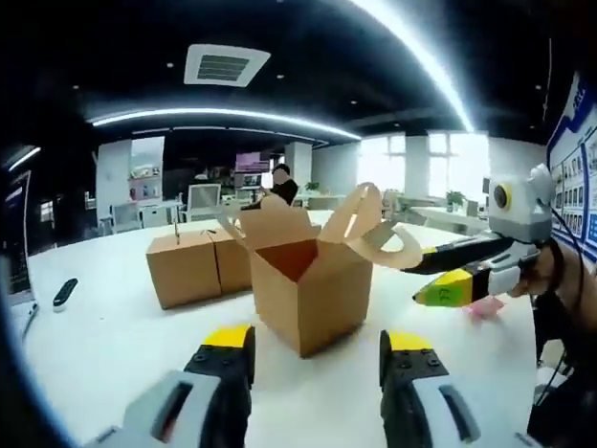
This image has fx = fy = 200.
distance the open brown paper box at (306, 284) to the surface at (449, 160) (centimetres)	473
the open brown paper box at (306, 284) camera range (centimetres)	14
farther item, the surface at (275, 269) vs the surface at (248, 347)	surface at (275, 269)
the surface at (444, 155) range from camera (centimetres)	338
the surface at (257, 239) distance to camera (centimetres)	22
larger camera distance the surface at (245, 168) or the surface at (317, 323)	surface at (245, 168)
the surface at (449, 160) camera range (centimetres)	331
